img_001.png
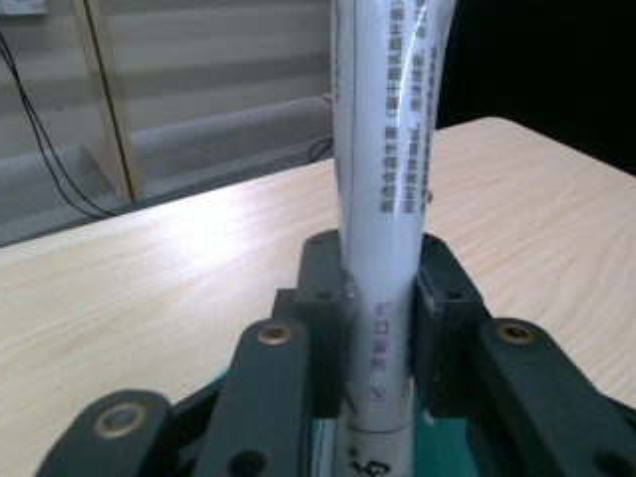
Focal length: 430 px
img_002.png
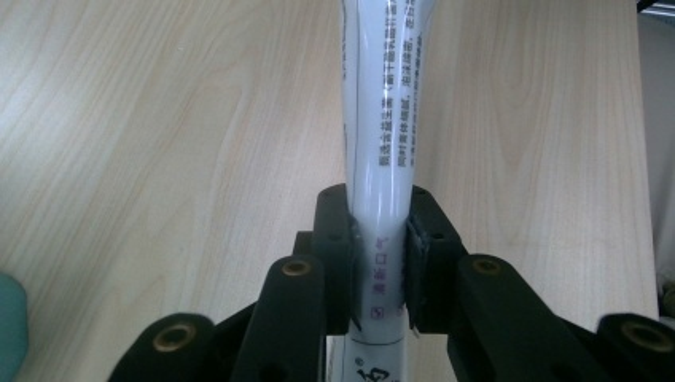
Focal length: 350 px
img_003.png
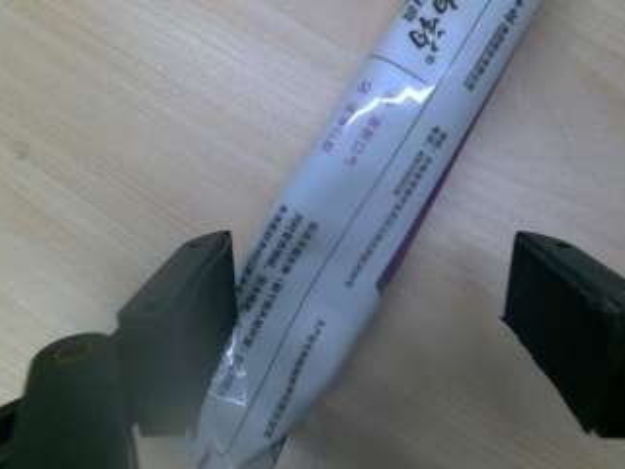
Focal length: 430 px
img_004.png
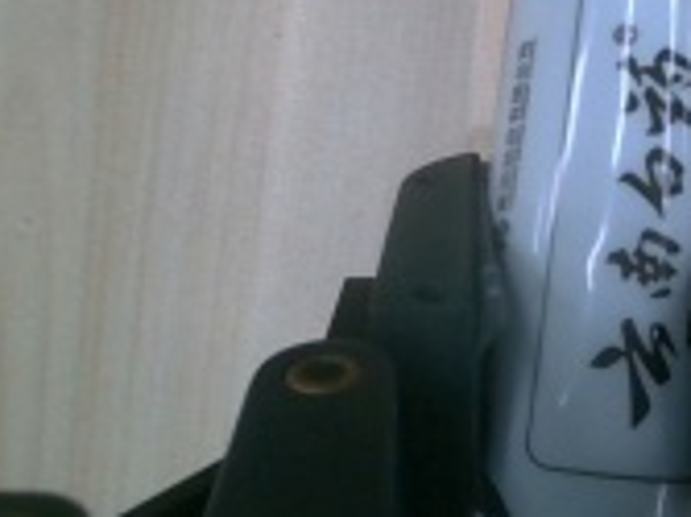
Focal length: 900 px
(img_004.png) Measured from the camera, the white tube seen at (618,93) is 8.2 centimetres away.
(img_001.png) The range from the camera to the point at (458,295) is 7.8 centimetres.
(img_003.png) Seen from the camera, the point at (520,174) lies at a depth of 12.2 centimetres.
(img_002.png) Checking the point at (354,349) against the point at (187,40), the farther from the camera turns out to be the point at (187,40).
